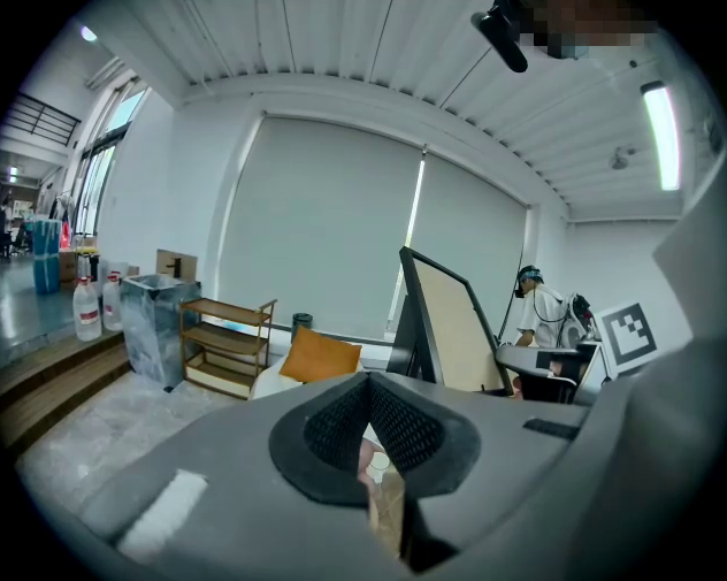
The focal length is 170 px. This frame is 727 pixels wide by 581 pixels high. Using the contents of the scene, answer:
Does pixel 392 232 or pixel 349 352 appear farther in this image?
pixel 392 232

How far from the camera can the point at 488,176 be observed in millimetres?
1511

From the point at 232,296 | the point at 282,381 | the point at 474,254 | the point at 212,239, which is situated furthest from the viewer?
the point at 474,254

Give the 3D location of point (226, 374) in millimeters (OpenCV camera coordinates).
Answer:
(-1147, 708, 1152)

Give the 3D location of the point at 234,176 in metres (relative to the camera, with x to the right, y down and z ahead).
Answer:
(-1.191, -1.041, 1.198)

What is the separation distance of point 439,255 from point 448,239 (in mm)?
195

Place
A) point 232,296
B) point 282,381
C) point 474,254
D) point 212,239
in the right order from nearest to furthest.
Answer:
point 282,381
point 212,239
point 232,296
point 474,254

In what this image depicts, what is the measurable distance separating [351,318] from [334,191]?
1180 millimetres

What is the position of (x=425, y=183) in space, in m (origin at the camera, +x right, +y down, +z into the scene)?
(0.611, -1.065, 1.505)

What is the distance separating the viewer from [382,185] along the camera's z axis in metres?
1.459

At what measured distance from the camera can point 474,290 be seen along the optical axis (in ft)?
5.874

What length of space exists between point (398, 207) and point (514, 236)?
1.655m

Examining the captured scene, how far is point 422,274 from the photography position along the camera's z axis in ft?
0.724

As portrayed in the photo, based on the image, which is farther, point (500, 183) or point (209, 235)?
point (500, 183)

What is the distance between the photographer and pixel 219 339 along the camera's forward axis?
105.5 centimetres

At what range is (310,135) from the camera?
4.168 feet

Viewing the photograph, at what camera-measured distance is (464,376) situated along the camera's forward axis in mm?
147

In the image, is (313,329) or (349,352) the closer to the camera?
(349,352)

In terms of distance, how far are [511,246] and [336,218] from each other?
2158 millimetres

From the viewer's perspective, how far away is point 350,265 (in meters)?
1.551

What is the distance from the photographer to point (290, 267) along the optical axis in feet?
4.850

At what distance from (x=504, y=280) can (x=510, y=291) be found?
0.221 meters

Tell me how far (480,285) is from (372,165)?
1746 mm
